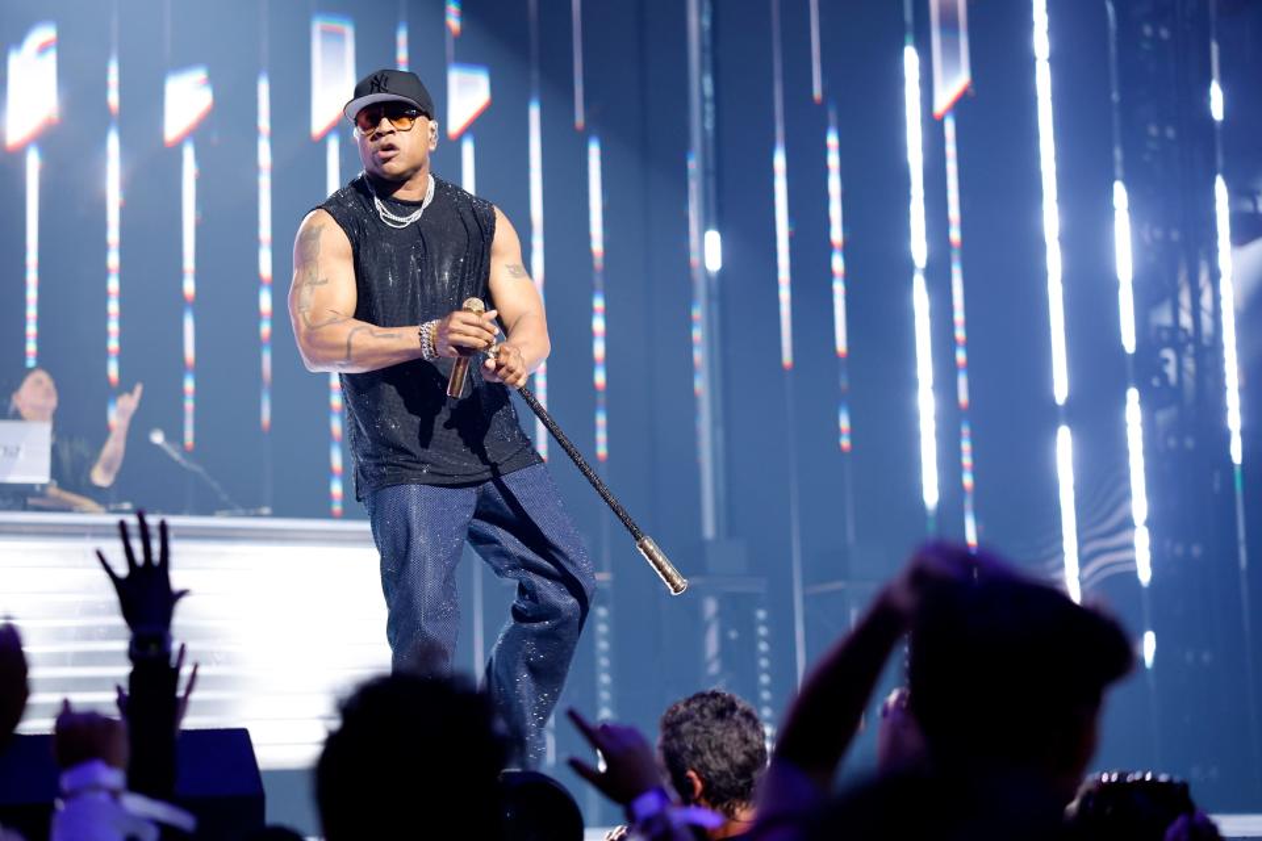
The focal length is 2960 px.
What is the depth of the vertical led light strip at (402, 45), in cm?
1654.7
